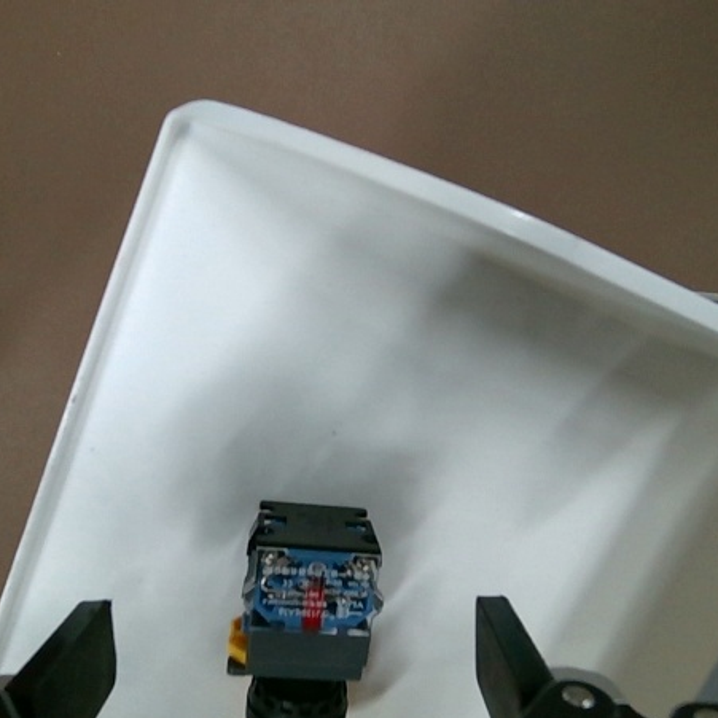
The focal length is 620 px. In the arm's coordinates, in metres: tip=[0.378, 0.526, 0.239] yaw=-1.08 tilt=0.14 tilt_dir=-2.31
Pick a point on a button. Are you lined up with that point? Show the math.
Button: pixel (312, 612)
Going straight down, the gripper lands at: (294, 608)
Gap right in the picture ≈ 0.005 m
Gap up in the picture ≈ 0.002 m
Picture right, in the arm's axes = (cos(yaw), sin(yaw)) = (cos(-1.08), sin(-1.08)) = (0.471, -0.882)
Picture up, in the arm's axes = (-sin(yaw), cos(yaw)) = (0.882, 0.471)
Move = gap right · picture right + gap up · picture up = 0.005 · (0.471, -0.882) + 0.002 · (0.882, 0.471) = (0.004, -0.003) m
Target = tip + move = (0.378, 0.526) + (0.004, -0.003) = (0.382, 0.523) m
Distance to move = √(0.004² + (-0.003)²) = 0.005 m
Lined up (within 0.02 m)? 0.005 < 0.02, so yes
